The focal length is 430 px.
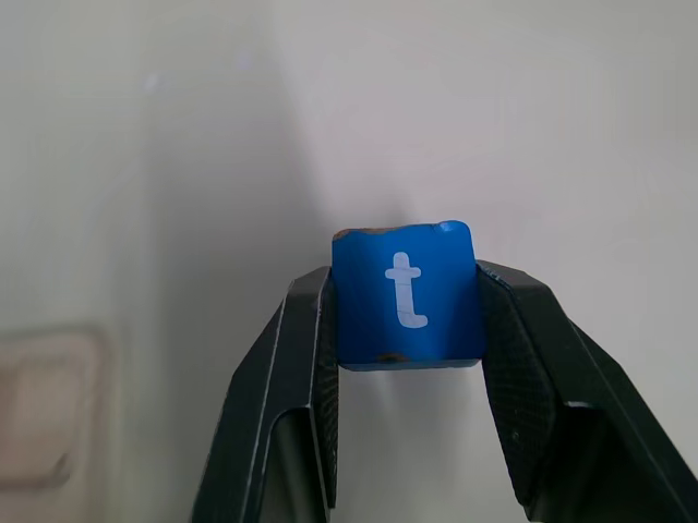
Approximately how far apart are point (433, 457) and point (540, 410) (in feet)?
0.12

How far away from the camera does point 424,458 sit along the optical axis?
91 millimetres

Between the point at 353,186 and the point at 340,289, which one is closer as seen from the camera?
the point at 340,289

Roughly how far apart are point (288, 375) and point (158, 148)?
4.31 inches

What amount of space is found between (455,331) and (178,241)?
86 mm

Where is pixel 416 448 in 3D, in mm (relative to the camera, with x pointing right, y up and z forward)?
(15, -40, 91)

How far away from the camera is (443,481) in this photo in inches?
3.49

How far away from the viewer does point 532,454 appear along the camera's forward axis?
0.07 meters

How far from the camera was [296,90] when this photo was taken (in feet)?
0.48

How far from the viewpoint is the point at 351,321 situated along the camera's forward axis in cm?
9.2

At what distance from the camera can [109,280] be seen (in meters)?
0.13

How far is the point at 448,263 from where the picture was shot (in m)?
0.09

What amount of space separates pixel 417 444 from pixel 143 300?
85 millimetres

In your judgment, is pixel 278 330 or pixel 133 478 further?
pixel 133 478

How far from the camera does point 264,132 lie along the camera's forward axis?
0.469 ft

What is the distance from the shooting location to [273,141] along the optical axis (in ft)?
0.46

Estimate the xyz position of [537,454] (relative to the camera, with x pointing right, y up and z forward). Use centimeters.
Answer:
(2.9, -2.9, 6.4)

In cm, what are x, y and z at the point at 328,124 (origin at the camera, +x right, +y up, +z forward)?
(-0.5, 4.5, 14.2)

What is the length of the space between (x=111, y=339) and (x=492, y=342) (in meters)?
0.10

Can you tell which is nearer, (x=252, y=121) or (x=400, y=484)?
(x=400, y=484)

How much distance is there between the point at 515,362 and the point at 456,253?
0.099 ft
